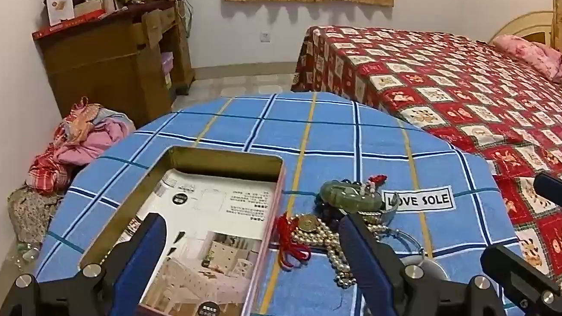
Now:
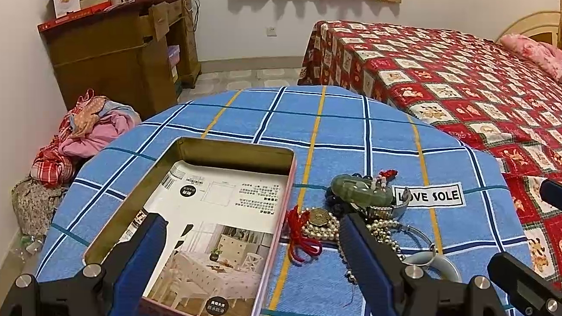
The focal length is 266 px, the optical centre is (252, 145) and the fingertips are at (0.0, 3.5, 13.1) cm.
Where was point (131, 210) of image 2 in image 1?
[125, 218]
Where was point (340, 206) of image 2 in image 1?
[330, 211]
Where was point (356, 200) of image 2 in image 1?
[344, 205]
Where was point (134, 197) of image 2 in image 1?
[127, 205]
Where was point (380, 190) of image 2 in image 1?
[368, 195]
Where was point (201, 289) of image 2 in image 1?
[194, 295]
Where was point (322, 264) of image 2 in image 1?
[312, 269]
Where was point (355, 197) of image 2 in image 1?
[343, 203]
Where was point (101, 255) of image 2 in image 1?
[98, 259]
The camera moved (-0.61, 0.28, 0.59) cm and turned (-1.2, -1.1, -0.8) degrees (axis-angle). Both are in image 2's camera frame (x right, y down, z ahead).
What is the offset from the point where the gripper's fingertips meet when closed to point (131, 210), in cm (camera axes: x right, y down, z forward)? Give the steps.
In image 1: (125, 218)
Lens distortion: too large to triangulate
Estimated depth ≈ 24.9 cm
Right of the camera ≈ -12.5 cm
Down from the camera ≈ 6.7 cm
Offset = (right, down, depth) - fingertips = (-12.5, 6.7, 24.9) - (0.0, 3.5, 13.1) = (-12.5, 3.2, 11.8) cm
Between the fingers? no
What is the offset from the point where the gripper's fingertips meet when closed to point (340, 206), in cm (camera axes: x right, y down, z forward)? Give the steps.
In image 1: (330, 211)
Lens distortion: small
Without the rotation = (330, 211) rotated by (1.2, 1.1, 0.8) degrees = (334, 207)
Shift in x = 334 - 340 = -6 px, too small to triangulate
Estimated depth ≈ 26.4 cm
Right of the camera ≈ 9.4 cm
Down from the camera ≈ 6.4 cm
Offset = (right, down, depth) - fingertips = (9.4, 6.4, 26.4) - (0.0, 3.5, 13.1) = (9.4, 2.9, 13.3) cm
Between the fingers? no
